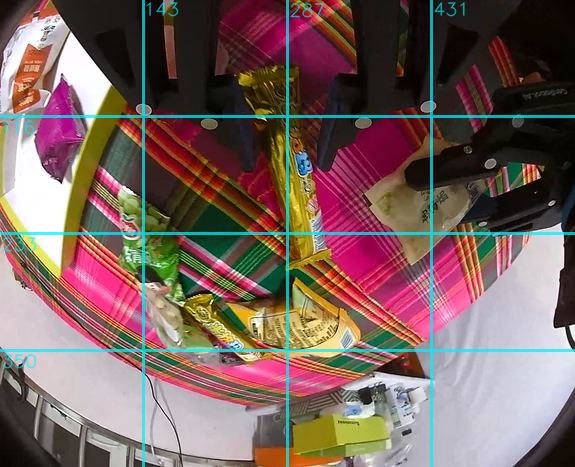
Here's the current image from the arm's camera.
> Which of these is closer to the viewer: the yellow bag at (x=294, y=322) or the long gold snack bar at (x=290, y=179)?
long gold snack bar
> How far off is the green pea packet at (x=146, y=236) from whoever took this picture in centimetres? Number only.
12.8
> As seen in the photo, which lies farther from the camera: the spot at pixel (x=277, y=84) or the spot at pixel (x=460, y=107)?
spot at pixel (x=460, y=107)
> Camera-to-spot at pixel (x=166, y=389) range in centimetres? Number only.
43.9
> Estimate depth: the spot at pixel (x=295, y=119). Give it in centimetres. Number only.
10.2
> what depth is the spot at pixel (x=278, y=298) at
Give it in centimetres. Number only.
17.7
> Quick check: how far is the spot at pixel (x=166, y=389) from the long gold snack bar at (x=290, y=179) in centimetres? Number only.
71.3
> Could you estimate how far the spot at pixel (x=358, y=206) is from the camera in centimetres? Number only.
15.4
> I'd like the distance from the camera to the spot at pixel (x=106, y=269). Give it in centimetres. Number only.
17.1
